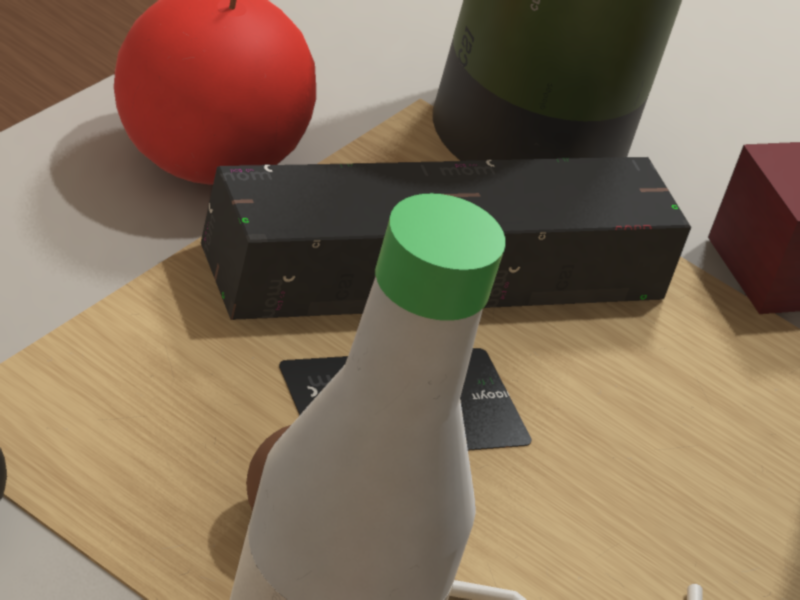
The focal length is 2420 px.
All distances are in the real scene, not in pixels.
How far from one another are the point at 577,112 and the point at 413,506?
39.2cm

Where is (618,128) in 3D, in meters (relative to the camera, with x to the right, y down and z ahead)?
(0.092, -0.072, 1.021)

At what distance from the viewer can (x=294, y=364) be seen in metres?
0.910

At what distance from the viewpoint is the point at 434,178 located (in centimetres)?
95.3

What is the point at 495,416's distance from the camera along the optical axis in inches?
35.94

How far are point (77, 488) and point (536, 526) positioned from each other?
166 millimetres

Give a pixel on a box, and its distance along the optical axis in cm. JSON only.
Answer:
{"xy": [345, 209], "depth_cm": 92.5}

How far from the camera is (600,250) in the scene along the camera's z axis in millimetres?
960

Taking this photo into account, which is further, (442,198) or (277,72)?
(277,72)

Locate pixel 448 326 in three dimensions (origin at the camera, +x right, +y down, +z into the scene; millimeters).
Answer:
(12, 7, 613)

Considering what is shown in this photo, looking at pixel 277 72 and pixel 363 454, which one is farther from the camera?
pixel 277 72

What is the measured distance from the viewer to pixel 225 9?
0.948 m

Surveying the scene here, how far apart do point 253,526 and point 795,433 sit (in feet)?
1.107

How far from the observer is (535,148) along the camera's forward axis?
101.5 centimetres

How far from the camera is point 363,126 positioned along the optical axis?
1042mm

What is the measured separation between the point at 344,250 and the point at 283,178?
0.131ft

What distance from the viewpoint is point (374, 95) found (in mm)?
1062

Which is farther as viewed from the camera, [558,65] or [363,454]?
[558,65]
